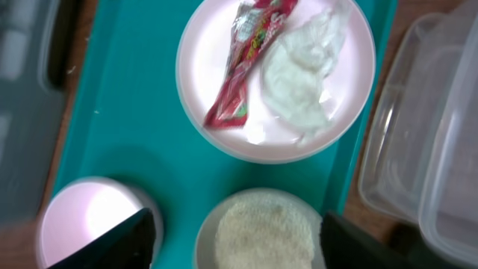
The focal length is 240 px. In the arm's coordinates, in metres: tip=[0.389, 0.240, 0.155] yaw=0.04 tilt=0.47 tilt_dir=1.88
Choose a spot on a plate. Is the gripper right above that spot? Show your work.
Plate: pixel (263, 143)
Where the gripper would land: (258, 171)
Gap right in the image ≈ 0.005 m
Gap up in the image ≈ 0.029 m
Image right, in the arm's axes = (cos(yaw), sin(yaw)) = (cos(0.04), sin(0.04)) = (0.999, 0.040)
Image up, in the arm's axes = (-sin(yaw), cos(yaw)) = (-0.040, 0.999)
Move = gap right × image right + gap up × image up = 0.005 × (0.999, 0.040) + 0.029 × (-0.040, 0.999) = (0.004, 0.029) m
New position = tip + move = (0.389, 0.240) + (0.004, 0.029) = (0.393, 0.269) m
Length of the move = √(0.004² + 0.029²) = 0.029 m
Lined up (within 0.02 m)? 0.029 ≥ 0.02, so no
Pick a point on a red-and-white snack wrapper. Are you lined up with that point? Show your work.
Red-and-white snack wrapper: pixel (259, 22)
Where the gripper would land: (258, 171)
Gap right in the image ≈ 0.003 m
Gap up in the image ≈ 0.136 m
Image right, in the arm's axes = (cos(yaw), sin(yaw)) = (cos(0.04), sin(0.04)) = (0.999, 0.040)
Image up, in the arm's axes = (-sin(yaw), cos(yaw)) = (-0.040, 0.999)
Move = gap right × image right + gap up × image up = 0.003 × (0.999, 0.040) + 0.136 × (-0.040, 0.999) = (-0.002, 0.136) m
New position = tip + move = (0.389, 0.240) + (-0.002, 0.136) = (0.387, 0.376) m
Length of the move = √((-0.002)² + 0.136²) = 0.136 m
Lined up (within 0.02 m)? 0.136 ≥ 0.02, so no
